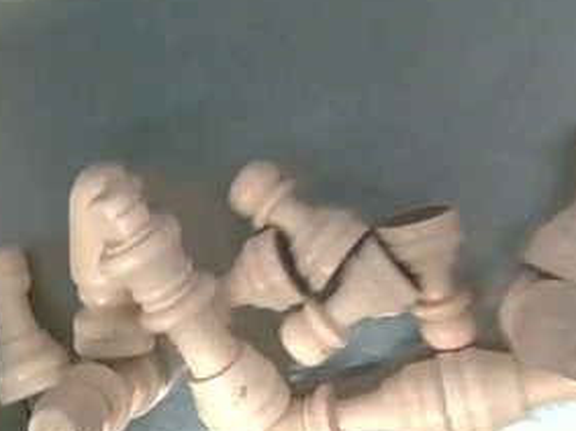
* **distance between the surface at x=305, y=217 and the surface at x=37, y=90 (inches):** 2.6
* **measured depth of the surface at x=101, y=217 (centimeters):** 15.0
